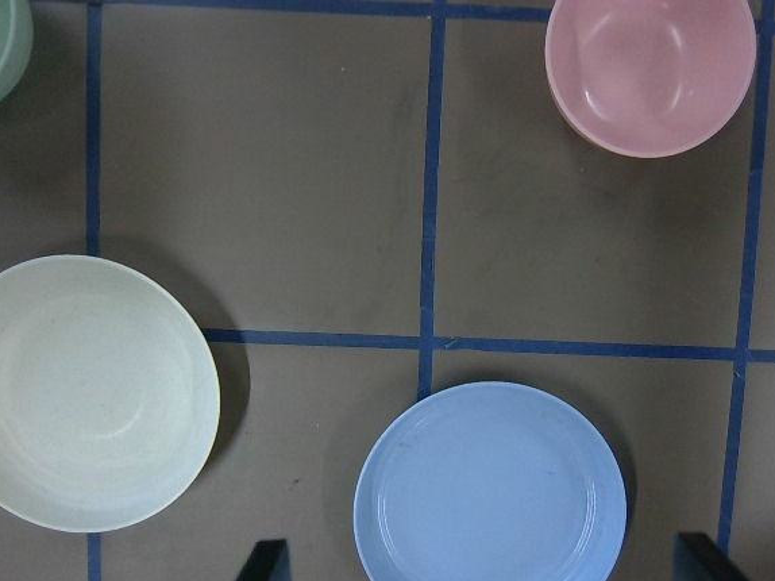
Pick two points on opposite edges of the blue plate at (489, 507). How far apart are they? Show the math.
Real size ~ 20.2 cm
Edge pixels: (354, 513), (625, 513)
Size in the image = 625 - 354 = 271 px
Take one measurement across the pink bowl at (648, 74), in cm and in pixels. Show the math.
Real size ~ 12.9 cm
Edge pixels: (548, 79), (750, 79)
Size in the image = 750 - 548 = 202 px
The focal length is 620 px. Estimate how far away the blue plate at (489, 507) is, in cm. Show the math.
Depth = focal length * real size / size in the image = 620 * 20.2 / 271 = 46.2 cm
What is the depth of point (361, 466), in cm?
47.7
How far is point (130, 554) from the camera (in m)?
0.480
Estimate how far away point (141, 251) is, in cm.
45.9
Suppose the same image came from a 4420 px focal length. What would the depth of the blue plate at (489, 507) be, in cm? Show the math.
Depth = focal length * real size / size in the image = 4420 * 20.2 / 271 = 329.5 cm
